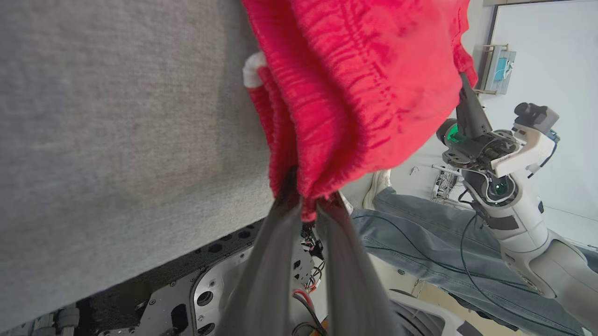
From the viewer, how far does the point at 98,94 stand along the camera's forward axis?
6.0cm

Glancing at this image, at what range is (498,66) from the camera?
97.65 inches

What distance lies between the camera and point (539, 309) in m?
0.492

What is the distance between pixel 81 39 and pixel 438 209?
0.996 metres

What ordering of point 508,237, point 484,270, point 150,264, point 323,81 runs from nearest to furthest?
point 323,81 → point 150,264 → point 508,237 → point 484,270

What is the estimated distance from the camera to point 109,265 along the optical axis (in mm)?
87

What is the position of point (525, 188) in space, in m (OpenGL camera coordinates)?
(0.285, -0.034, -0.274)

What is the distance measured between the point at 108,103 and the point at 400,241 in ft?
2.711

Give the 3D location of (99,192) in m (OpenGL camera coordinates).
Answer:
(-0.064, -0.010, -0.071)

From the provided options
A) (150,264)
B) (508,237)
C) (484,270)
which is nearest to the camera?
(150,264)

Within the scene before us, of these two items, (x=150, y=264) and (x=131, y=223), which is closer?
(x=131, y=223)

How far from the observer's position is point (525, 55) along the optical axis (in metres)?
2.401

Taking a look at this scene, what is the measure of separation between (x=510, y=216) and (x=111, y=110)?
413mm

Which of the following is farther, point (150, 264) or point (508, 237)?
point (508, 237)

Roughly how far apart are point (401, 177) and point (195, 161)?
5.000 feet

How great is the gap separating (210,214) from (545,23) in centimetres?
376.8

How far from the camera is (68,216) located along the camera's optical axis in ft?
0.221

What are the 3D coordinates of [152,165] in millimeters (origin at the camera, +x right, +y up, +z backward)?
(-52, -2, -80)

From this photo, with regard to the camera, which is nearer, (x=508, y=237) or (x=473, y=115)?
(x=473, y=115)

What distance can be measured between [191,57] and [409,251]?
2.672ft

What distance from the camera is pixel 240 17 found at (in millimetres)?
81

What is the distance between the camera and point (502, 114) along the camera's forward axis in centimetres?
260.1

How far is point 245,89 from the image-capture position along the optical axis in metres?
0.094
